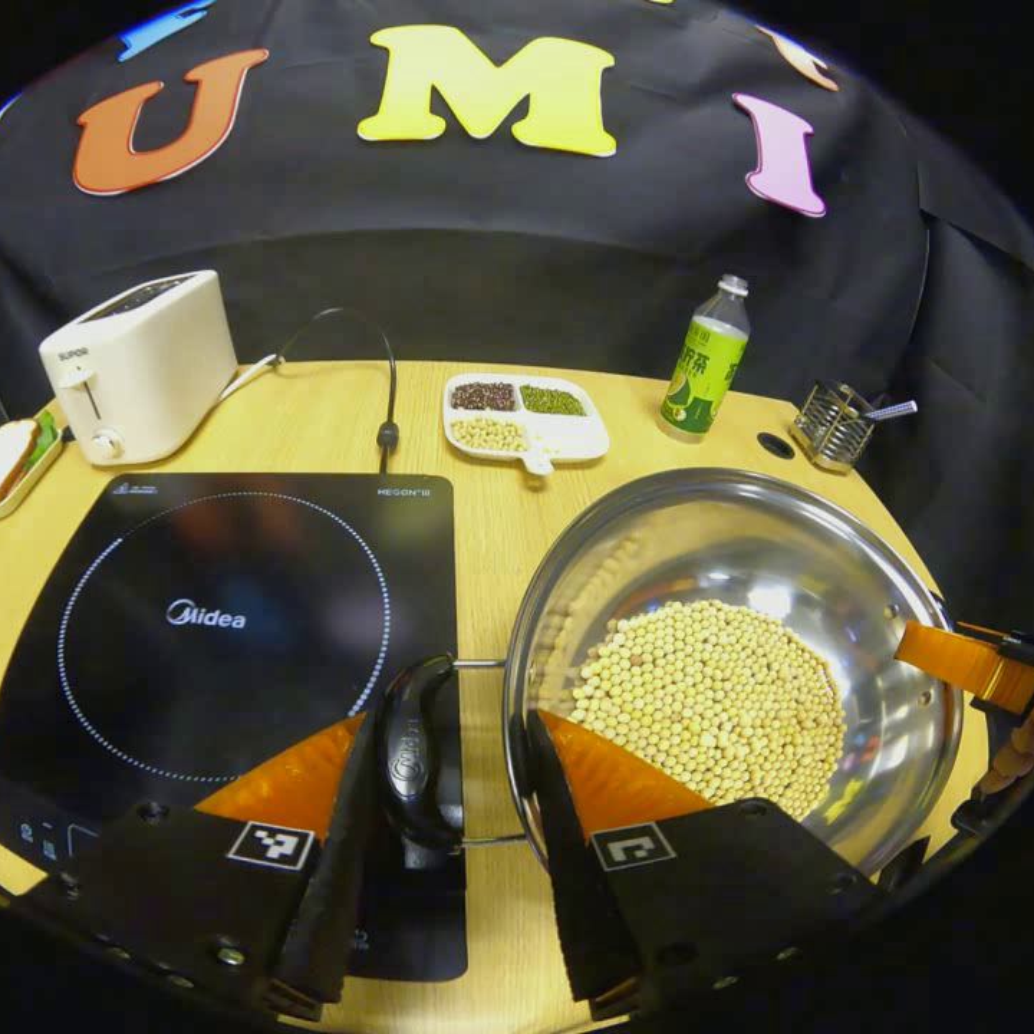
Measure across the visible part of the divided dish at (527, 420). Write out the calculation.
Real size: about 14.1 cm
Edges: (444, 418), (607, 431)
Size in the image = sqrt((607 - 444)^2 + (431 - 418)^2) = 164 px
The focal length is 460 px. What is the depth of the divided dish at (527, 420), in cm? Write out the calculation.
Distance from the camera = focal length * real size / size in the image = 460 * 14.1 / 164 = 39.5 cm
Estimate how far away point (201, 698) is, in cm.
17.1
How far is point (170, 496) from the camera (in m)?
0.261
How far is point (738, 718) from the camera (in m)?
0.182
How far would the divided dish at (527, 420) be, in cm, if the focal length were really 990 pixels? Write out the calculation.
Distance from the camera = focal length * real size / size in the image = 990 * 14.1 / 164 = 85.1 cm
